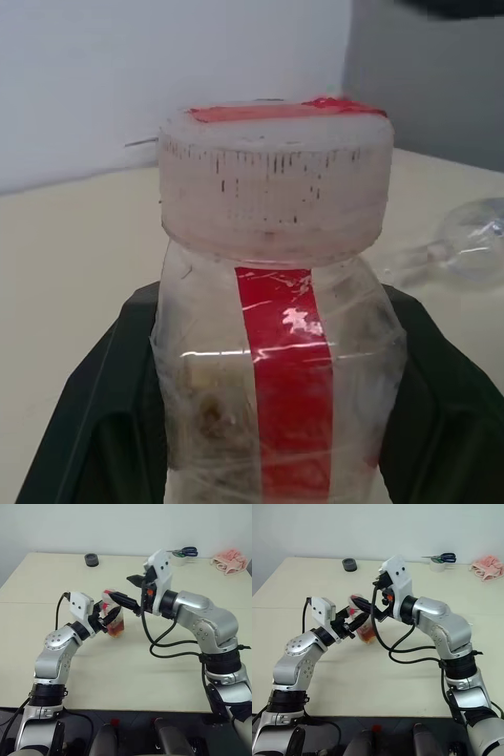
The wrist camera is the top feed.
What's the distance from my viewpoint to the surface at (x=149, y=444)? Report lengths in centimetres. around 6.2 centimetres
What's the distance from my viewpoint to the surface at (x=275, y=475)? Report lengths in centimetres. around 6.7 centimetres
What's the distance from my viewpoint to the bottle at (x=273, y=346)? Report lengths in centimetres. around 6.0 centimetres
